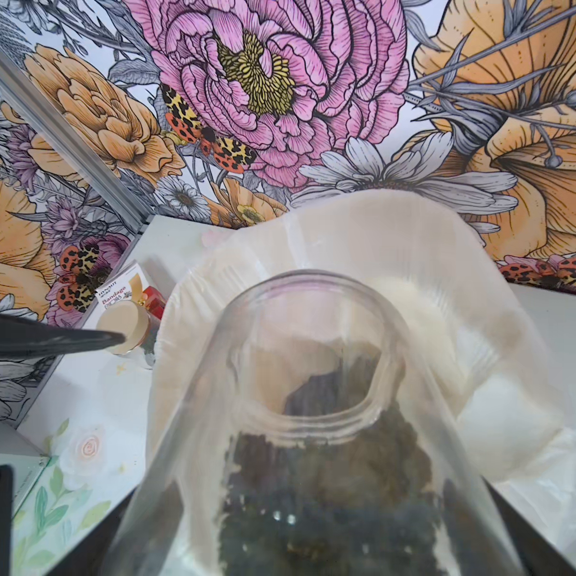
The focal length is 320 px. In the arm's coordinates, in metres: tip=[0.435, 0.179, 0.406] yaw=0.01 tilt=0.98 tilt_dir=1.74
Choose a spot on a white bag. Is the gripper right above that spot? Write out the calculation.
White bag: at (380, 236)
Going straight down, the gripper lands at: (378, 490)
Error right in the picture ≈ 0.032 m
Error up in the picture ≈ 0.179 m
Picture right, in the arm's axes = (cos(yaw), sin(yaw)) = (cos(0.01), sin(0.01)) = (1.000, 0.010)
Picture up, in the arm's axes = (-sin(yaw), cos(yaw)) = (-0.010, 1.000)
Move = error right · picture right + error up · picture up = 0.032 · (1.000, 0.010) + 0.179 · (-0.010, 1.000) = (0.030, 0.179) m
Goal = tip + move = (0.435, 0.179) + (0.030, 0.179) = (0.465, 0.358) m
Distance to move = √(0.030² + 0.179²) = 0.181 m
Lined up (within 0.02 m)? 0.181 ≥ 0.02, so no
